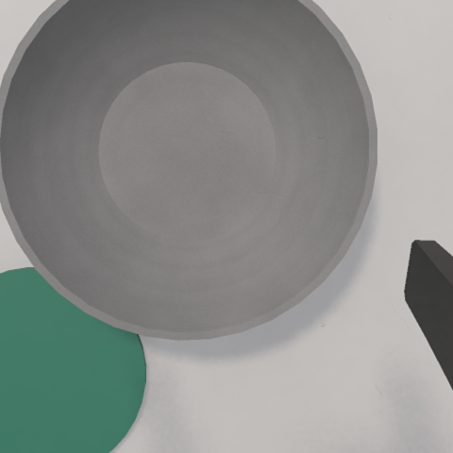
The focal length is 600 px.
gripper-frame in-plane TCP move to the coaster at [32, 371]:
Left: 7cm; down: 10cm.
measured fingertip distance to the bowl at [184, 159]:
12cm.
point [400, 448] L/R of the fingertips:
Right.
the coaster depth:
25cm.
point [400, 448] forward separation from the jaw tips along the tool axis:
10cm.
